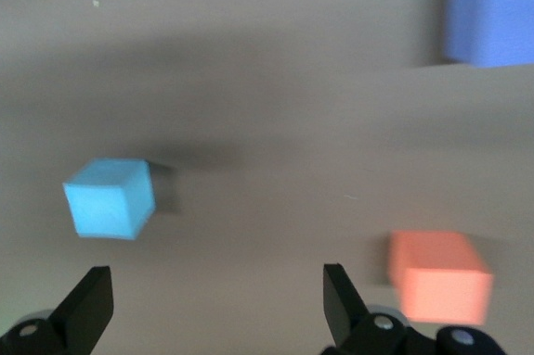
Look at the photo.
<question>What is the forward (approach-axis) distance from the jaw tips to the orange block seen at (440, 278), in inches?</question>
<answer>5.5 in</answer>
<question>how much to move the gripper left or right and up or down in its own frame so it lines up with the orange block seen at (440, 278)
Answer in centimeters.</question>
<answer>18.8 cm right and 7.9 cm down</answer>
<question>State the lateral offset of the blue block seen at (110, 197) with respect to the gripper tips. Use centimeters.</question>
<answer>10.9 cm left</answer>
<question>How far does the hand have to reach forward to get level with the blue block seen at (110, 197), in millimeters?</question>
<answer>171 mm</answer>
